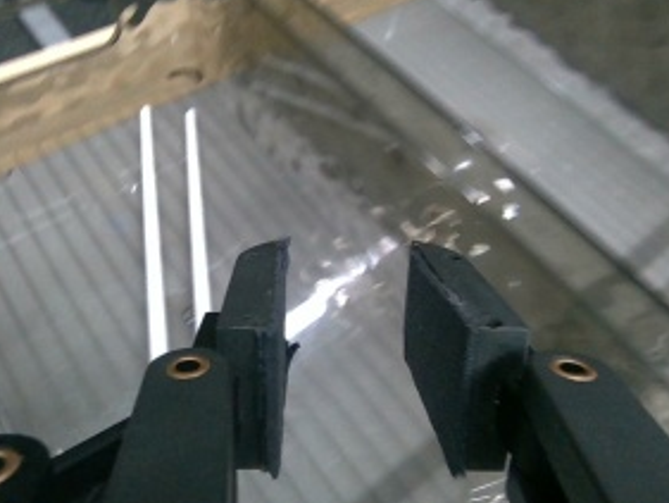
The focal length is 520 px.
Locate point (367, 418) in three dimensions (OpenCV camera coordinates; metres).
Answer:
(0.012, 0.063, 0.195)

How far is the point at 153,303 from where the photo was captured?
8.02 inches

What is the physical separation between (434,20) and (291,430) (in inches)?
10.42

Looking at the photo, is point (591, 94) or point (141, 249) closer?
point (141, 249)

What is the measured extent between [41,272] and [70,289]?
0.015 metres

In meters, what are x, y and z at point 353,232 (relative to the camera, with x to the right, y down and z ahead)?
(0.008, -0.008, 0.230)

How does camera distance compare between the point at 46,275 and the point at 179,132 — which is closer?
the point at 46,275

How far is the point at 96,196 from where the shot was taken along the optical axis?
226 millimetres

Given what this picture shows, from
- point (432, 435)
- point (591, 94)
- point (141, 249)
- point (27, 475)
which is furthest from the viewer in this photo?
point (591, 94)

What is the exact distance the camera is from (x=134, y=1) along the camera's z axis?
229mm

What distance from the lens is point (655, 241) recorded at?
0.861 feet

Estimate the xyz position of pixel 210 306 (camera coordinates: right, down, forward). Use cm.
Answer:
(-5.1, 2.2, 20.7)

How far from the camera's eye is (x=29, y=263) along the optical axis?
206 millimetres

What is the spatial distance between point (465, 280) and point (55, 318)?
170mm

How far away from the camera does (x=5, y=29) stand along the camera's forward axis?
0.202 meters

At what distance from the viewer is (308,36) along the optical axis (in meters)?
0.195

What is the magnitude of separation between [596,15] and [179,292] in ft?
0.842

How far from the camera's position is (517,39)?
32.3 cm

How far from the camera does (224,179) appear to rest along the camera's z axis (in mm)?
241

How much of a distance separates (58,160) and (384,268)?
15.8 cm

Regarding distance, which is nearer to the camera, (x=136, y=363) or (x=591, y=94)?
(x=136, y=363)

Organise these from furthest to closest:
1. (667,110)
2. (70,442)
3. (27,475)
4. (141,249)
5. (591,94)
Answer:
1. (591,94)
2. (667,110)
3. (141,249)
4. (70,442)
5. (27,475)

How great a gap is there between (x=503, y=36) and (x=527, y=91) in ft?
0.146
